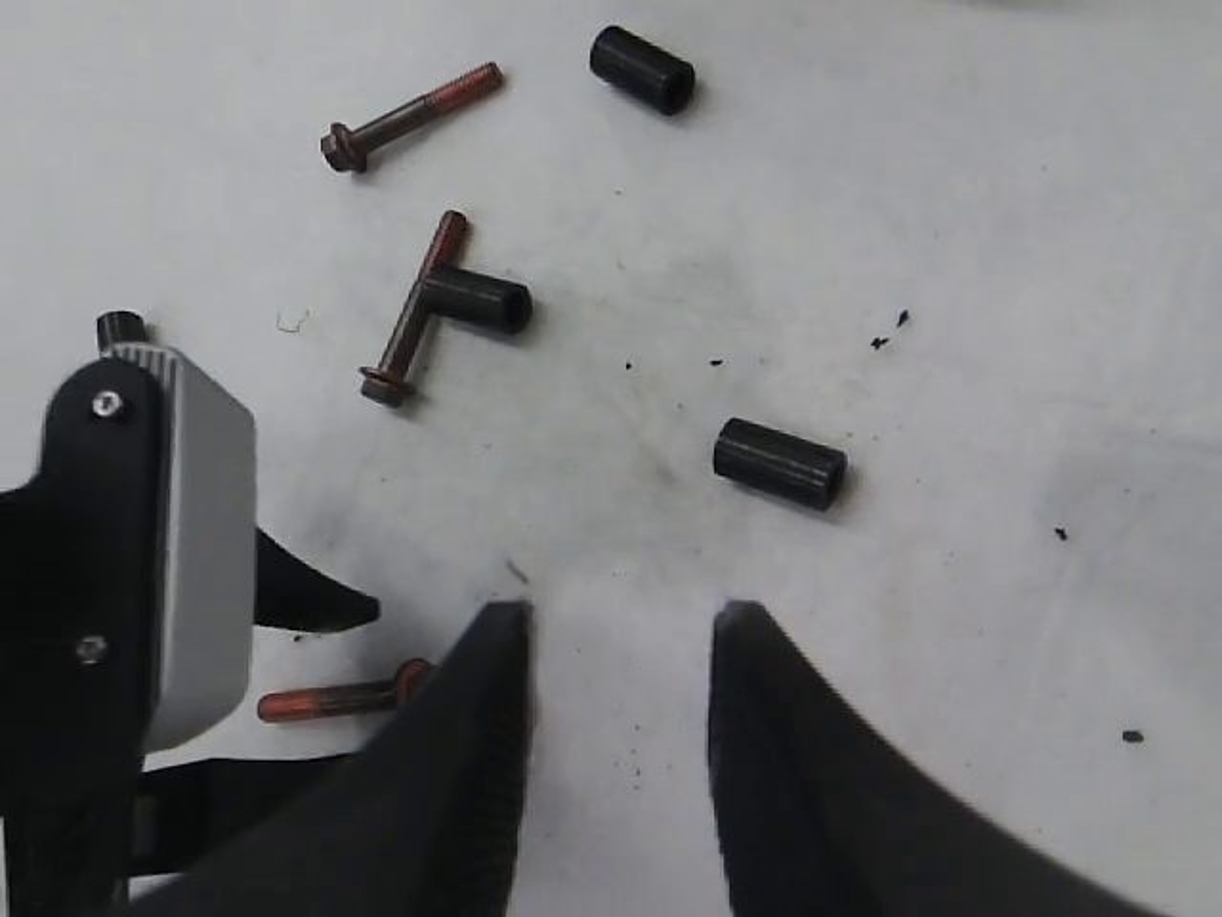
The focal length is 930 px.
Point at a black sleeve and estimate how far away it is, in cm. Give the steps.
Position in the image: (779, 463)
Edge pixels: (714, 442), (843, 485)
Size in the image = sqrt((843 - 714)^2 + (485 - 442)^2) = 136 px
True size ≈ 3.8 cm
Distance from the camera = focal length * true size / size in the image = 930 * 3.8 / 136 = 26.0 cm
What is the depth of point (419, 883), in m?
0.062
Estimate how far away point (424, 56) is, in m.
0.372
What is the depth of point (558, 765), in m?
0.281
